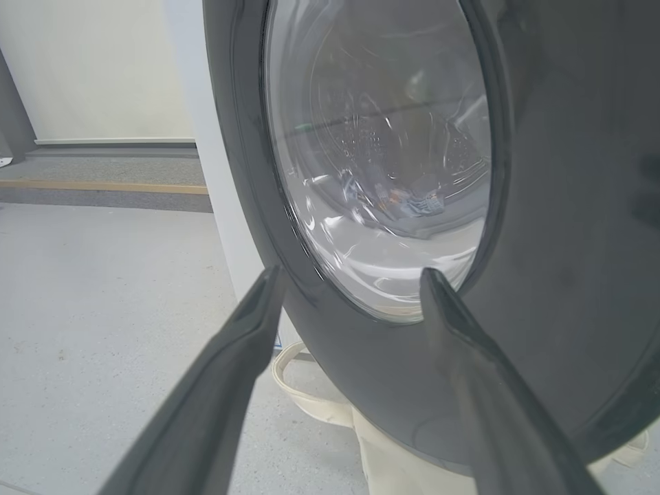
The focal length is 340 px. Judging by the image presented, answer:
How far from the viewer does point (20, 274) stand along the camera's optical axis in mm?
1178

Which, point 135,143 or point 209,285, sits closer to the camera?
point 209,285

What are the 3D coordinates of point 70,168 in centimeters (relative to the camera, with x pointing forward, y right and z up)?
(166.4, -120.7, 37.2)

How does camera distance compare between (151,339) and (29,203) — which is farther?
(29,203)

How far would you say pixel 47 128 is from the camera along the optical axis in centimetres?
171.4

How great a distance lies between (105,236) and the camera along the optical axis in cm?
136.2

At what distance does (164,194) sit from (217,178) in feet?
3.69

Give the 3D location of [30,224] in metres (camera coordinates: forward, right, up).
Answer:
(1.512, -1.259, 0.098)

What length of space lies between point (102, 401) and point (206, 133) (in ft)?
1.96

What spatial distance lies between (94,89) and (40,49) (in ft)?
0.89

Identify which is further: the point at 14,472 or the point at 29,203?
the point at 29,203

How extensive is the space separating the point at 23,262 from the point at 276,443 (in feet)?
3.94

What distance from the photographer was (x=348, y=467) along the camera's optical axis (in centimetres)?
54.6

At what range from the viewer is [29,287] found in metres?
1.11

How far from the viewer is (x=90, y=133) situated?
166.4 centimetres

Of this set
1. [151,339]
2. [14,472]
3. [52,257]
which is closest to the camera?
[14,472]

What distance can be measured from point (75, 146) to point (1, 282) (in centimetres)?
86.7

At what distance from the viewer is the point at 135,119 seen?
5.107 ft

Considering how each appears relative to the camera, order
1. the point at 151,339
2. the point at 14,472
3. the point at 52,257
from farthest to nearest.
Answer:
1. the point at 52,257
2. the point at 151,339
3. the point at 14,472

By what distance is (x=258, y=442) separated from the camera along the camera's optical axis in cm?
60.5

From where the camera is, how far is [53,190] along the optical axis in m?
1.62

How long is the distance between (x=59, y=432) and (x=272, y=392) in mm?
401

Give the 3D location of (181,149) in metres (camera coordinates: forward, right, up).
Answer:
(1.598, -0.669, 0.445)
